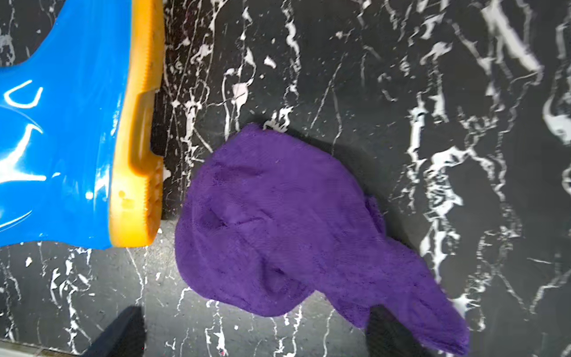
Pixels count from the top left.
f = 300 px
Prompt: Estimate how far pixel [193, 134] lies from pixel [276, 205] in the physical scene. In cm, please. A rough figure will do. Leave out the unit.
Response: 10

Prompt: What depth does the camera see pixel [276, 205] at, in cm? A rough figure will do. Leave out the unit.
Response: 23

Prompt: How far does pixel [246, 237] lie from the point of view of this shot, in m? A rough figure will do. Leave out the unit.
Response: 0.24

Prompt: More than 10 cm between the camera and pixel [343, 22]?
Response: Yep

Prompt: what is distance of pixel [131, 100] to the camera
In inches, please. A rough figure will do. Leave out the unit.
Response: 7

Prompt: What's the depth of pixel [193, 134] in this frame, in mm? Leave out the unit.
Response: 266

